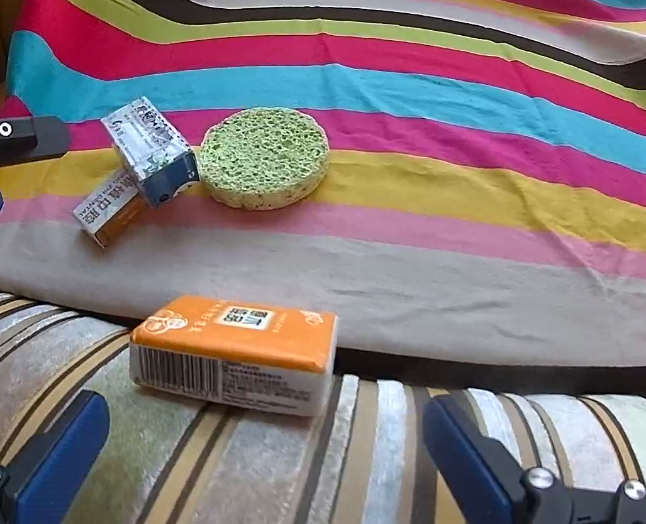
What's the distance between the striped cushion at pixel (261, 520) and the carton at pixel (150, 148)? Approximately 7.2 in.
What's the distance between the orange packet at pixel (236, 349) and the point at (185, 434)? Approximately 1.4 in.
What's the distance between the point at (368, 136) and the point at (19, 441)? Approximately 10.0 in.
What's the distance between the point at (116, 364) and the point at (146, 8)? Approximately 15.2 in.
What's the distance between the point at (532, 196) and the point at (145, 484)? Approximately 10.0 in.
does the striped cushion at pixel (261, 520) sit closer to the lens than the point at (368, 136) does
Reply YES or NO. YES
